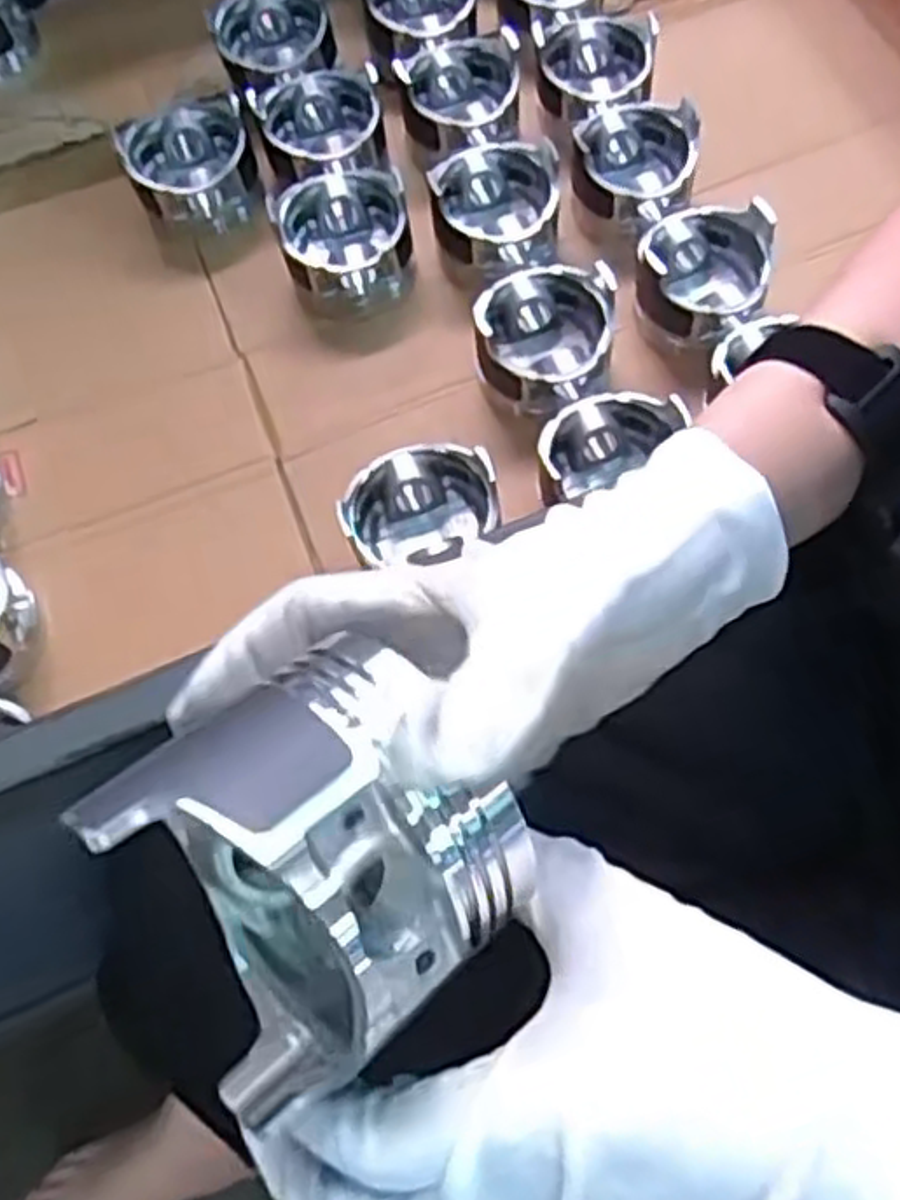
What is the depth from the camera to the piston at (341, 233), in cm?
73.4
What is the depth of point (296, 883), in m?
0.216
